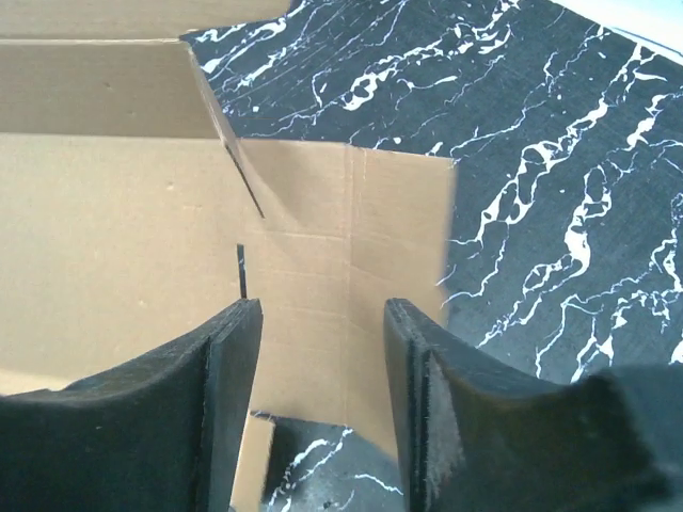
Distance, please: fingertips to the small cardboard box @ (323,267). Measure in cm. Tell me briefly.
9.2 centimetres from the fingertips.

